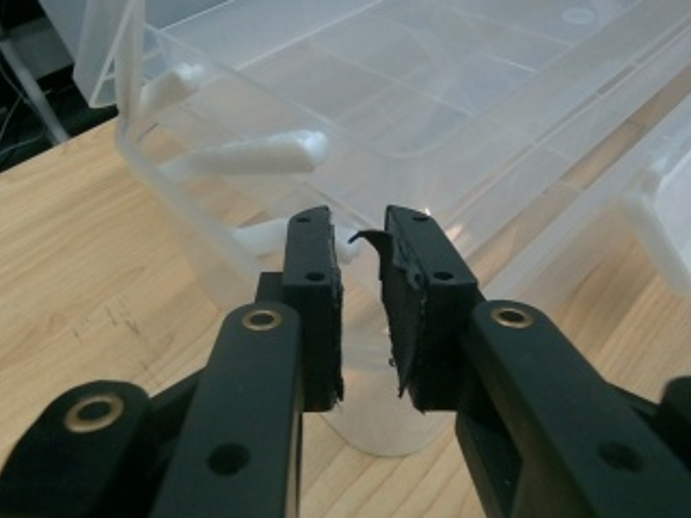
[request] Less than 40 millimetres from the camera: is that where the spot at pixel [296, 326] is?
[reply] No.
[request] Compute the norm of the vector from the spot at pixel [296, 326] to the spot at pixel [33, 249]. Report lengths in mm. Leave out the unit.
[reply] 303
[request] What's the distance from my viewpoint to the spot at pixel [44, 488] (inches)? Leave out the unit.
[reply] 1.9
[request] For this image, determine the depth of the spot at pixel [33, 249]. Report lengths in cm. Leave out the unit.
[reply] 30.1
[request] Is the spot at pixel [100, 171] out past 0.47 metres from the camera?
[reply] No.
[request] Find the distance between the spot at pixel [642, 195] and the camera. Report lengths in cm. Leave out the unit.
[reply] 18.0
